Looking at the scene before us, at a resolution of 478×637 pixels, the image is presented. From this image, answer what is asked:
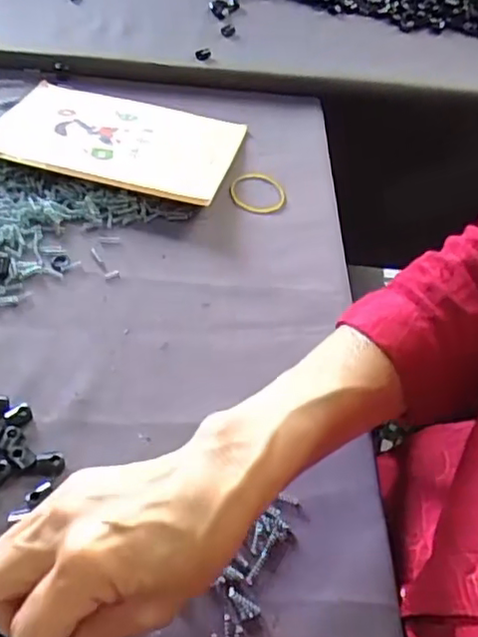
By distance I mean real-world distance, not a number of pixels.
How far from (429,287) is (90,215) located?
26.5 cm

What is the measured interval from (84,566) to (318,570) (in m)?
0.134

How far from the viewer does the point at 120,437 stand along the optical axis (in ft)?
1.185

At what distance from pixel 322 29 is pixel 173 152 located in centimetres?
30.8

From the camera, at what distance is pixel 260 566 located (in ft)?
1.062

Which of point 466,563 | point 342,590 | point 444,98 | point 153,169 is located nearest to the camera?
point 466,563

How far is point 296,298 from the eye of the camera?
44.9 centimetres

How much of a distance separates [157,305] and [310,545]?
0.185 metres

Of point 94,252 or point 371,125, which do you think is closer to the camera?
point 94,252

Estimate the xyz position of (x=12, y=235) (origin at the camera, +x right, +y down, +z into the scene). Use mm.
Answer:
(-170, -62, 453)

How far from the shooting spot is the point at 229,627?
30.4 cm

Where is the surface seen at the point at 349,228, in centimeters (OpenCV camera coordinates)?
(14.1, -11.6, 80.4)

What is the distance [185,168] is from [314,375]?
0.260m

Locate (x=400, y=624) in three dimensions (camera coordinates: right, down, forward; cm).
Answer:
(7.6, 14.5, 31.2)

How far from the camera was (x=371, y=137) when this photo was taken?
66.7cm

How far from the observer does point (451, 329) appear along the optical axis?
329 millimetres

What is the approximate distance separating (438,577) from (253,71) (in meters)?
0.513

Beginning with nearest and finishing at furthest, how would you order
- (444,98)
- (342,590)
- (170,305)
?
(342,590) → (170,305) → (444,98)

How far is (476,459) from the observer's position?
311 mm

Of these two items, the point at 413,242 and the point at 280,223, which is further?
the point at 413,242

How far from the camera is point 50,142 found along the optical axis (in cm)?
51.3

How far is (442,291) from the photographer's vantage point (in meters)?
0.335

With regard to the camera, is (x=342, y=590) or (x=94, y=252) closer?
(x=342, y=590)
